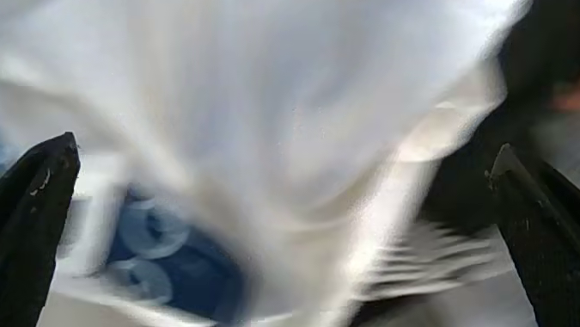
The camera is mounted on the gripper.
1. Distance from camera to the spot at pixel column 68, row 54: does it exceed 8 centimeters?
Yes
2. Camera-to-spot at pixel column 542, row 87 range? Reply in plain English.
It's roughly 31.3 centimeters from the lens.
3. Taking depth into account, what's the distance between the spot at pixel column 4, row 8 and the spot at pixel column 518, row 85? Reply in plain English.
I get 25.5 centimeters.
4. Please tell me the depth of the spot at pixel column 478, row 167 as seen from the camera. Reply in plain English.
It's 30.6 centimeters away.
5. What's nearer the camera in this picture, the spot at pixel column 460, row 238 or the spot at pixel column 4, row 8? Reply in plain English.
It looks like the spot at pixel column 4, row 8 is nearer.
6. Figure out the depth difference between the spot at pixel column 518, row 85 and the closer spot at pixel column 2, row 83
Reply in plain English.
Roughly 14.8 centimeters farther from the camera.
